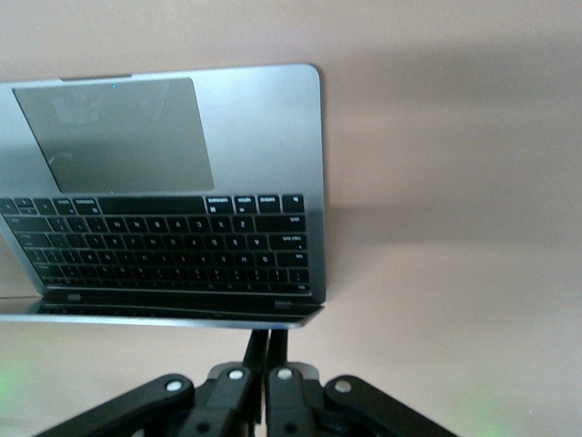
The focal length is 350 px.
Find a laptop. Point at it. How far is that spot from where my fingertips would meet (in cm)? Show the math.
Where the fingertips would meet: pixel (270, 348), depth ≈ 16.4 cm
Laptop: pixel (162, 193), depth ≈ 28.3 cm
Ahead = object depth - fingertip depth = 28.3 - 16.4 = 11.9 cm
Right of the fingertips ≈ -9.5 cm
Down from the fingertips ≈ -8.1 cm
Total distance = √(ahead² + right² + down²) = √(11.9² + (-9.5)² + (-8.1)²) = 17.2 cm
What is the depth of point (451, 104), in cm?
23.4
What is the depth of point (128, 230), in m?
0.307
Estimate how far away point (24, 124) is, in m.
0.265
